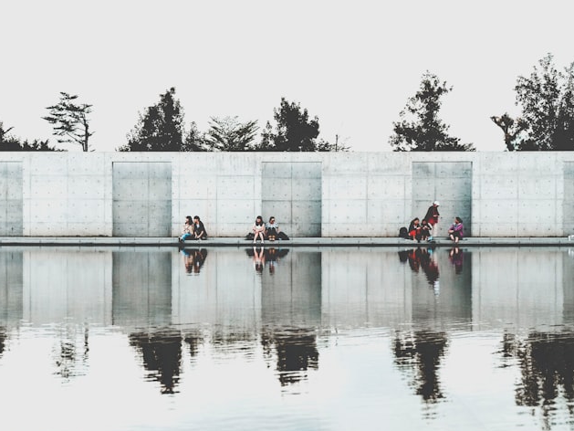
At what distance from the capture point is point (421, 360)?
8.82 m

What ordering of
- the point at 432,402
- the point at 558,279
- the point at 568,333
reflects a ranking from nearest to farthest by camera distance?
the point at 432,402
the point at 568,333
the point at 558,279

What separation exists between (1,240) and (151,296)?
22.1m

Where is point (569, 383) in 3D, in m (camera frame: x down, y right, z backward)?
(1.31, 2.21, -7.65)

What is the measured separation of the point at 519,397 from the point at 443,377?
937 mm

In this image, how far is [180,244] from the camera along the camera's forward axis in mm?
33814

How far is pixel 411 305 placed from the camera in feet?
45.3

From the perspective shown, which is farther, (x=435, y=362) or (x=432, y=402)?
(x=435, y=362)

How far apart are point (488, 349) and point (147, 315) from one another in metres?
4.66

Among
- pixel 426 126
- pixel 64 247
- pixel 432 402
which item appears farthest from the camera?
pixel 426 126

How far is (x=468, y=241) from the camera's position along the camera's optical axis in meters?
36.2

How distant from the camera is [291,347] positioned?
31.5ft

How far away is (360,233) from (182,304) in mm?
26796

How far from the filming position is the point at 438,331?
35.7ft

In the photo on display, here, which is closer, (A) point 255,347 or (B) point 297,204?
(A) point 255,347

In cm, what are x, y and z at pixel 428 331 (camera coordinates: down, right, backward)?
(129, 158, -1089)

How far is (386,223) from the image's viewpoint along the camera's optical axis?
40.2 meters

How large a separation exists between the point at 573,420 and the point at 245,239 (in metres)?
30.6

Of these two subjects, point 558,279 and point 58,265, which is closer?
point 558,279

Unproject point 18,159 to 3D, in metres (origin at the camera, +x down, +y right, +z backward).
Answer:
(-2.37, -11.30, -40.23)

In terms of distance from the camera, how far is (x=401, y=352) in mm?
9312

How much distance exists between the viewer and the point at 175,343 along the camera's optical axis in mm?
9789

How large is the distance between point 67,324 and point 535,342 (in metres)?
5.29
